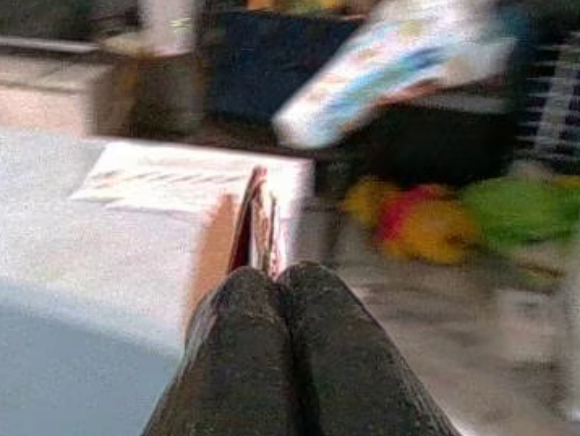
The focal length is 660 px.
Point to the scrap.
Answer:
(230, 234)

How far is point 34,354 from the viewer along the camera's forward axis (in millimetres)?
412

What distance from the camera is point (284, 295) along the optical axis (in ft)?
0.280

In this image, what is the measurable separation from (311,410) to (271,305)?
0.018 m

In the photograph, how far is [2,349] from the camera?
0.420m

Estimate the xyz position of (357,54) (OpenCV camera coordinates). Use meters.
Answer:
(0.117, -0.294, 1.222)

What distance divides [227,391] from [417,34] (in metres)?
1.184

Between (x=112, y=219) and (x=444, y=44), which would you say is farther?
(x=444, y=44)

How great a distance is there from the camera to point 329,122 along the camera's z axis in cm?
125.1

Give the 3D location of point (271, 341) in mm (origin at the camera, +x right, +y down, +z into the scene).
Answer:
(-2, 13, 70)

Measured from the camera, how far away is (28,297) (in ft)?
1.366

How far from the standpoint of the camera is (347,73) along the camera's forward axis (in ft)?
4.006

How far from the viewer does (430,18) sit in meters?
1.173

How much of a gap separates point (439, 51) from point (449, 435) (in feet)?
3.851

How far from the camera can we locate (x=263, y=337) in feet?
0.230
